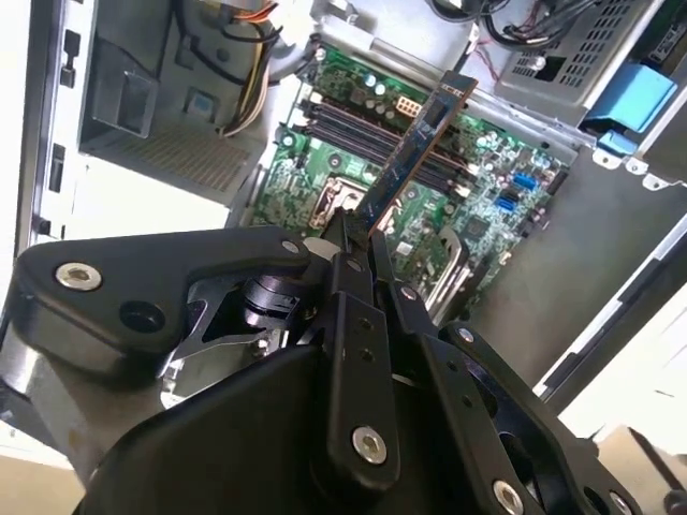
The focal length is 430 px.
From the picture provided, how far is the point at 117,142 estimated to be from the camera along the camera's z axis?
24.8cm

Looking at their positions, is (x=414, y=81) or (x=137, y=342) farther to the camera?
(x=414, y=81)

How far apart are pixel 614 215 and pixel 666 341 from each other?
294 mm

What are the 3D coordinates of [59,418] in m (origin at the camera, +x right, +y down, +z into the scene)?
(-0.042, 0.024, 0.062)

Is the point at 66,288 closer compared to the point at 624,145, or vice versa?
the point at 66,288

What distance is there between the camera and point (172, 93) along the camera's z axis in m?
0.350

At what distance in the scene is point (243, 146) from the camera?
33.9 centimetres

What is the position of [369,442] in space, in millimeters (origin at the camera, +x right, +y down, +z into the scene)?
(4, 28, 64)

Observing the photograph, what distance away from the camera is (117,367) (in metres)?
0.063

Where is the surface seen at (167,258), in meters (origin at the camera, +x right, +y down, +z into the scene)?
(-0.034, 0.000, 0.083)

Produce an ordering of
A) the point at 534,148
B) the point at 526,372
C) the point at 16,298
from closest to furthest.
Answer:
1. the point at 16,298
2. the point at 526,372
3. the point at 534,148

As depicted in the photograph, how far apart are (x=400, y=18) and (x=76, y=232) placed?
28.0cm

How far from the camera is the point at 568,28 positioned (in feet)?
0.875

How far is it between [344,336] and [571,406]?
0.916 ft

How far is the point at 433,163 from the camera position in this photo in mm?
366

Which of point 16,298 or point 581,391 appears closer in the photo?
point 16,298

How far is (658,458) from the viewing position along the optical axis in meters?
0.973

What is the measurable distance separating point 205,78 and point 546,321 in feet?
1.117

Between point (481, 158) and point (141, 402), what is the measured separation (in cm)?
35.9

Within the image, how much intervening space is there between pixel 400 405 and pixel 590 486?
0.038 m

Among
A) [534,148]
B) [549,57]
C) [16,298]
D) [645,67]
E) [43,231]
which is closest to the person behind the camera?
[16,298]

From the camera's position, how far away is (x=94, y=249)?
0.246 ft

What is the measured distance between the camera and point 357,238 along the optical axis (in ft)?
0.472
